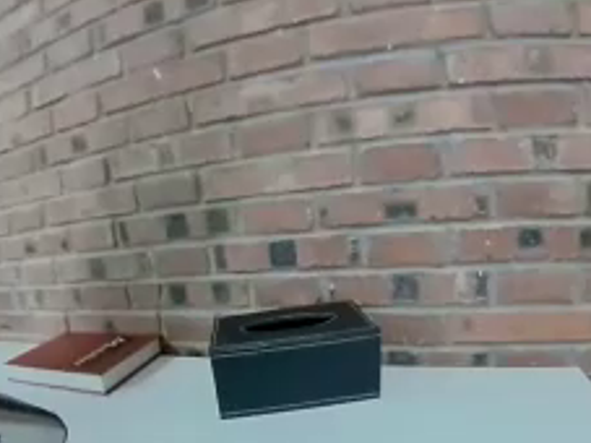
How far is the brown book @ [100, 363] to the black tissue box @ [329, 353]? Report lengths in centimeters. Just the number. 36.5
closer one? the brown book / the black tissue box black tissue box
